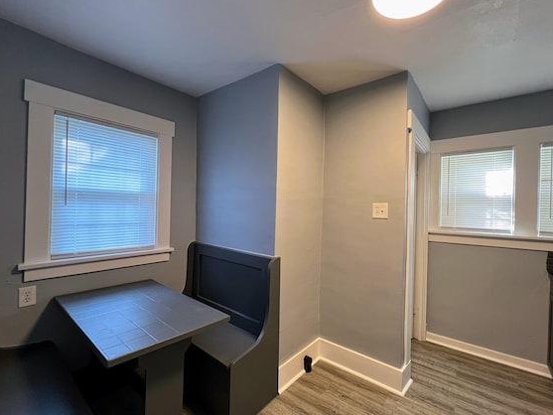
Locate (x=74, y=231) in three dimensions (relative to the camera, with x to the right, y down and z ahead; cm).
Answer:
(-146, 18, 190)

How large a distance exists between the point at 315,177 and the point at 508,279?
2.01 m

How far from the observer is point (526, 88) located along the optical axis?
204 centimetres

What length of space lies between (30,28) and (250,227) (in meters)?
1.90

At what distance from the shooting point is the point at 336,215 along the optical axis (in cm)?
226

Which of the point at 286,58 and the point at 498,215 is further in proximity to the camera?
the point at 498,215

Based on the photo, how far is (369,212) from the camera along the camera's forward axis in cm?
204

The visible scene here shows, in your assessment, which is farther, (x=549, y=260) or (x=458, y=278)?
(x=458, y=278)

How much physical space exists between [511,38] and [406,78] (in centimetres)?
61

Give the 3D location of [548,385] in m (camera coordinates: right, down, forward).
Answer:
(2.18, 1.43, 1.85)

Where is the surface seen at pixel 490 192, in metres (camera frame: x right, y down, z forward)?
(2.10, -0.15, 2.30)

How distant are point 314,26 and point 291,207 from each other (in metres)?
1.21

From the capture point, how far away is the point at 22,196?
1.68 metres

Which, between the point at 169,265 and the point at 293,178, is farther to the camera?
the point at 169,265

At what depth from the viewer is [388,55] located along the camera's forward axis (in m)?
1.69

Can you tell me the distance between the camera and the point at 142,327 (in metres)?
1.38

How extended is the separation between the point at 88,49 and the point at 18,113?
63cm

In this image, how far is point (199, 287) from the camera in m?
2.43

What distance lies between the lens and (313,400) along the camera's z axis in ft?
5.86

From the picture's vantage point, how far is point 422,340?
8.49 ft

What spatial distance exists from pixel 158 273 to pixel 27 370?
98cm
